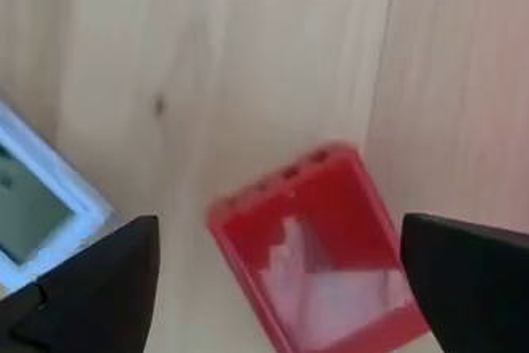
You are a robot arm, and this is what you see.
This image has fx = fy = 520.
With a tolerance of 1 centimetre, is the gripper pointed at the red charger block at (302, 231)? Nope.
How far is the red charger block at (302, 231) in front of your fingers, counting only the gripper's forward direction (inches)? 1.5 inches.
